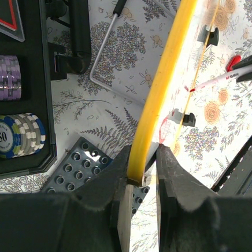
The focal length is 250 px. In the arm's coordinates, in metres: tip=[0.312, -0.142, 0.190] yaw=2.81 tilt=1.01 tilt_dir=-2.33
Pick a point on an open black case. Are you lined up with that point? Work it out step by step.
Open black case: at (45, 66)
Spot straight below the gripper: (66, 137)
Error right in the picture ≈ -0.035 m
Error up in the picture ≈ 0.070 m
Picture right, in the arm's axes = (cos(yaw), sin(yaw)) = (cos(2.81), sin(2.81)) = (-0.946, 0.326)
Picture up, in the arm's axes = (-sin(yaw), cos(yaw)) = (-0.326, -0.946)
Move = error right × picture right + error up × picture up = -0.035 × (-0.946, 0.326) + 0.070 × (-0.326, -0.946) = (0.010, -0.078) m
Goal = tip + move = (0.312, -0.142) + (0.010, -0.078) = (0.322, -0.220) m
Length of the move = √(0.010² + (-0.078)²) = 0.079 m
Lined up (within 0.02 m)? 0.079 ≥ 0.02, so no
